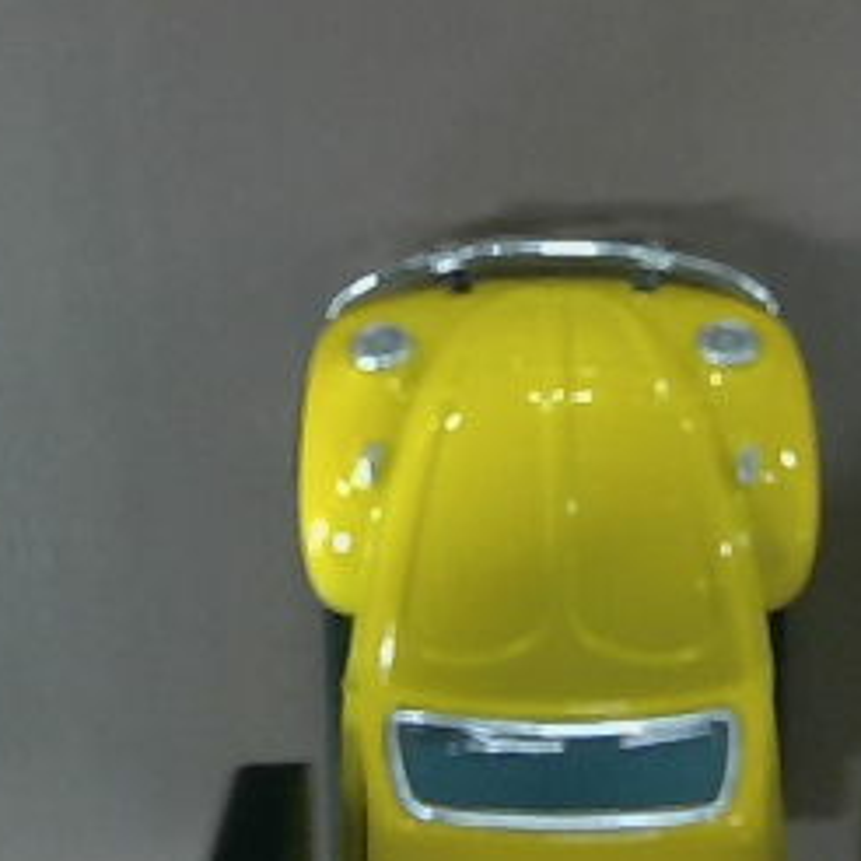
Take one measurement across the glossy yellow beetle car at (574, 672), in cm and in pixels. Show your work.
Actual size ≈ 3.6 cm
Endpoints: (344, 672), (771, 672)
Size in the image = 771 - 344 = 427 px
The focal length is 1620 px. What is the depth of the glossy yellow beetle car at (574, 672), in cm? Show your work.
Depth = focal length · actual size / size in the image = 1620 · 3.6 / 427 = 13.7 cm
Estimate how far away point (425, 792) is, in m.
0.13
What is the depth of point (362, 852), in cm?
13.7
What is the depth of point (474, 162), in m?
0.16
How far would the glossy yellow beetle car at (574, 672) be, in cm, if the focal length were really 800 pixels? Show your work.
Depth = focal length · actual size / size in the image = 800 · 3.6 / 427 = 6.7 cm
